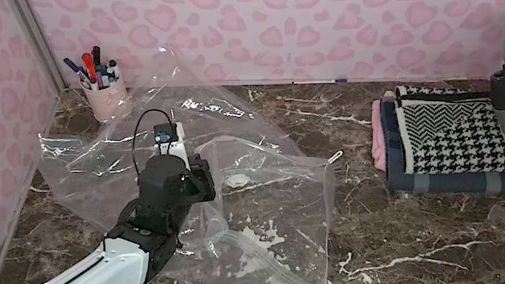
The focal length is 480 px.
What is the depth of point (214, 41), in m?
1.18
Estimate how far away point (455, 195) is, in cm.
101.8
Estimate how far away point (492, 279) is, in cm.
90.3
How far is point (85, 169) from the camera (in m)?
1.05
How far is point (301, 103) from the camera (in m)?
1.19
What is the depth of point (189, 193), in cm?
76.7
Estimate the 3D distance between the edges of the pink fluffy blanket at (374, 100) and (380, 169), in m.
0.19
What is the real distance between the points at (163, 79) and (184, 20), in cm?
15.0
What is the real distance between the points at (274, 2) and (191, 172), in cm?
49.4
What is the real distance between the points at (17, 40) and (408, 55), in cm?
93.5
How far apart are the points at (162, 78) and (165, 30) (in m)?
0.11
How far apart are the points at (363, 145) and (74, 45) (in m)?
0.74
